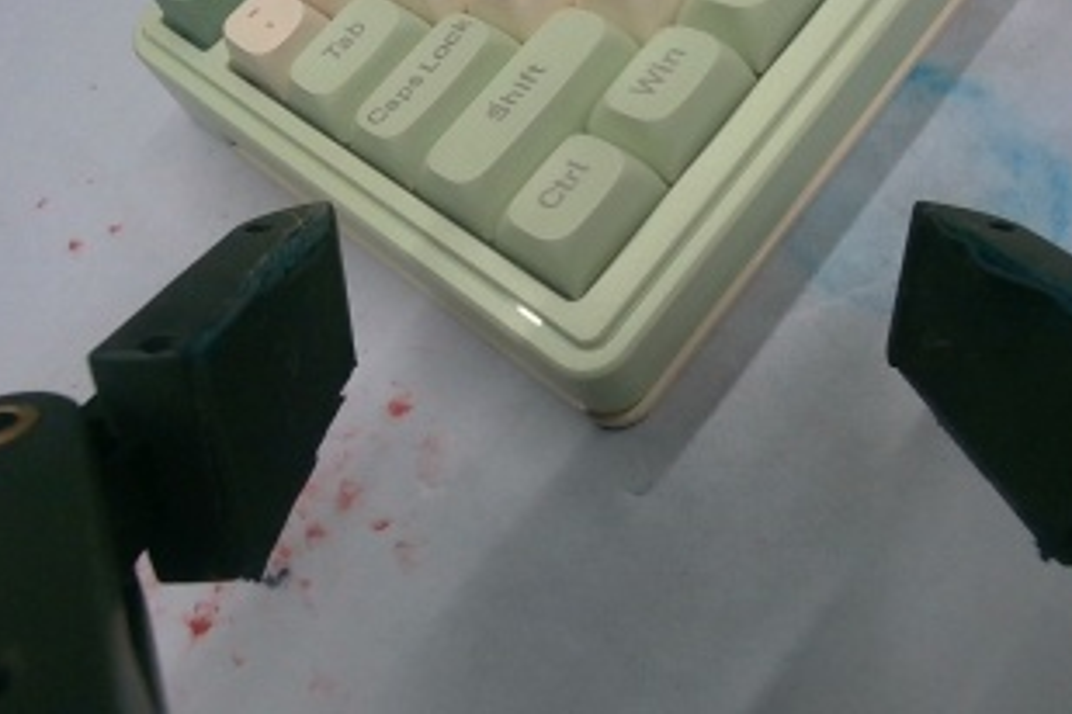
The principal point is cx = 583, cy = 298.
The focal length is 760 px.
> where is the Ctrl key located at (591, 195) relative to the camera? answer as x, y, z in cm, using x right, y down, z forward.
(0.1, -1.5, 10.9)
